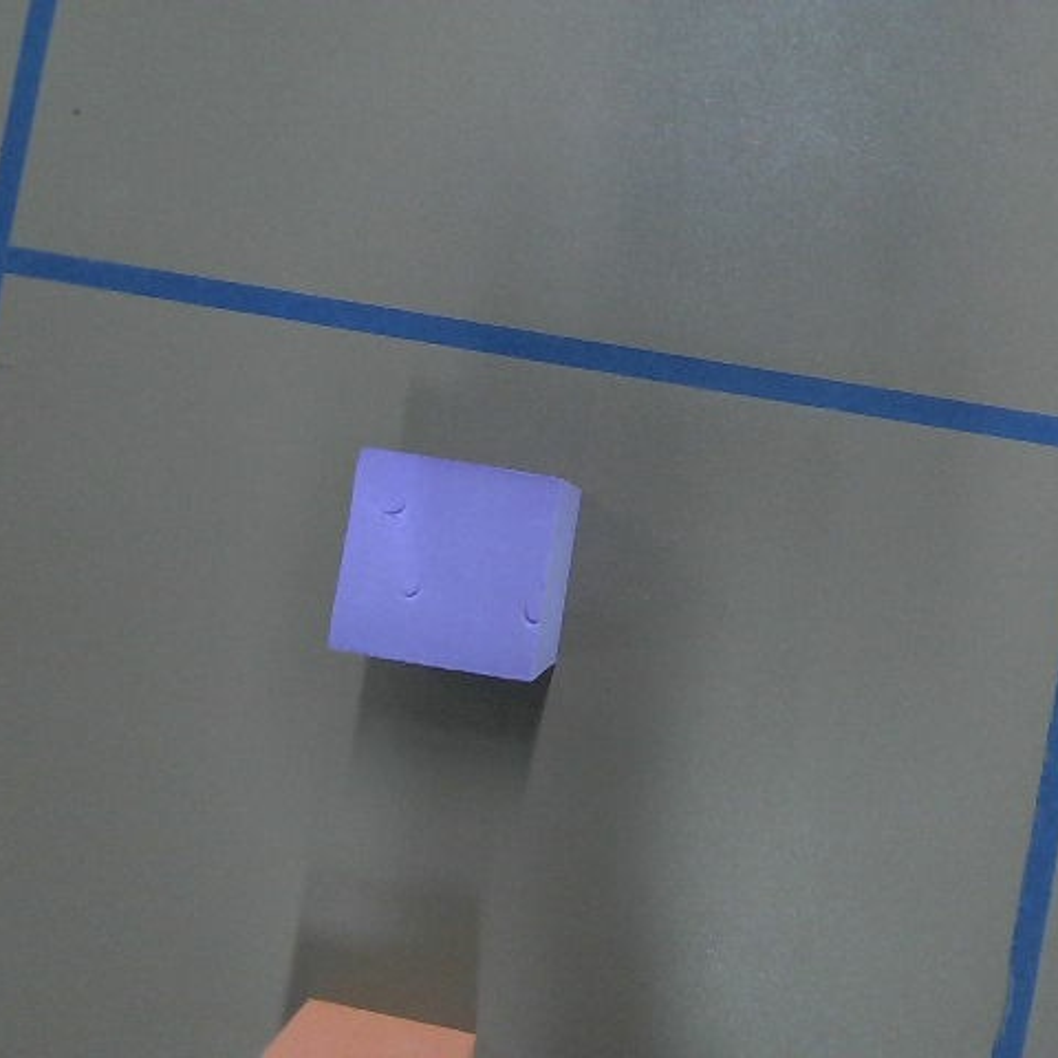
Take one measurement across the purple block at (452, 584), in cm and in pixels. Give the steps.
Physical span ≈ 6.0 cm
Edges: (439, 667), (472, 462)
Apparent span = √((472 − 439)² + (667 − 462)²) = 208 px
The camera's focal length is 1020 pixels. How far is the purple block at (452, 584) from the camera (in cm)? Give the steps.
Distance = focal length × physical span / apparent span = 1020 × 6.0 / 208 = 29.4 cm
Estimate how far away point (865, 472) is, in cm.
34.8
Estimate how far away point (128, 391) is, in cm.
36.5
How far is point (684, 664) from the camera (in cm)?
35.0
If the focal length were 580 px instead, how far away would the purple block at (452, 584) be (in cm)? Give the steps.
Distance = focal length × physical span / apparent span = 580 × 6.0 / 208 = 16.7 cm
